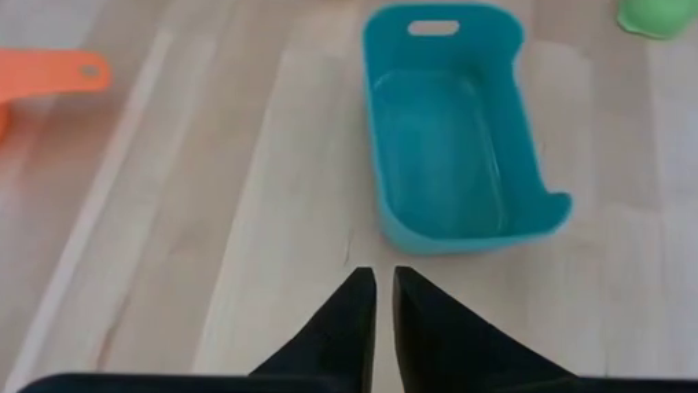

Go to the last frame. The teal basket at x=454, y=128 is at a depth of 31.8 cm.
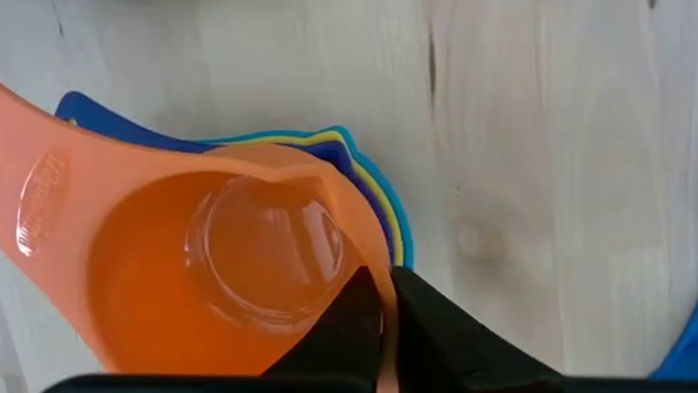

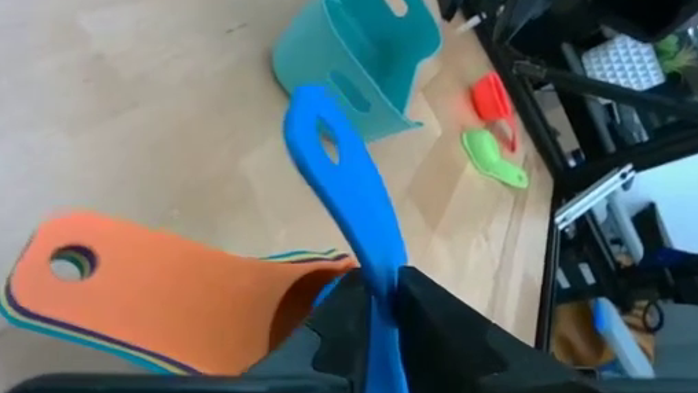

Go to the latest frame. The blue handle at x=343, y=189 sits 9.6 cm from the camera.
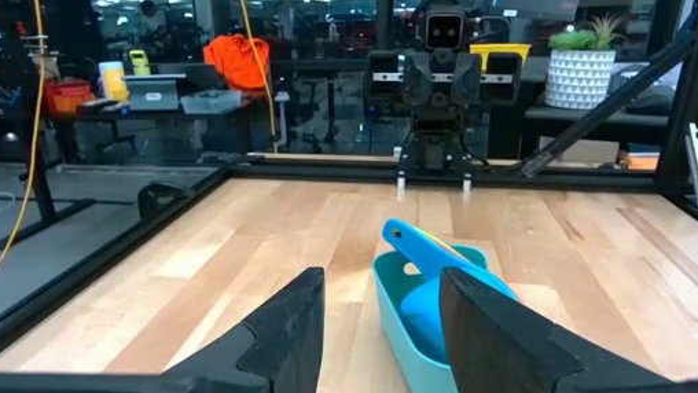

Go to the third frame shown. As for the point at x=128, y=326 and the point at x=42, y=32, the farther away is the point at x=42, y=32.
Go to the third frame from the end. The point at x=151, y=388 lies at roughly 3.4 cm from the camera.
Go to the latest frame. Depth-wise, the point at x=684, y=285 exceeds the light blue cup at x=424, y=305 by 15.1 cm.
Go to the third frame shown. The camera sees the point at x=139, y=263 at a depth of 12.0 cm.
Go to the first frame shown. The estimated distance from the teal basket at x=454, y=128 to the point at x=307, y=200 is 11.7 cm.
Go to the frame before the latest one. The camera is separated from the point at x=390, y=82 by 37.0 cm.
